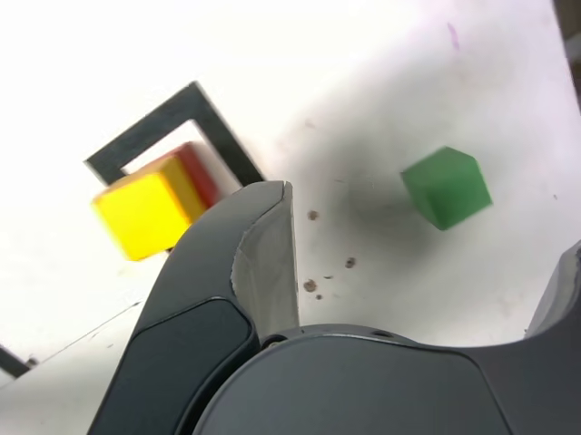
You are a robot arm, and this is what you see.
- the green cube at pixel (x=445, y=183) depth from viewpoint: 237 millimetres.
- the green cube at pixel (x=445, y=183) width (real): 48 millimetres.
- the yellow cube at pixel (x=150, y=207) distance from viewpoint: 181 millimetres.
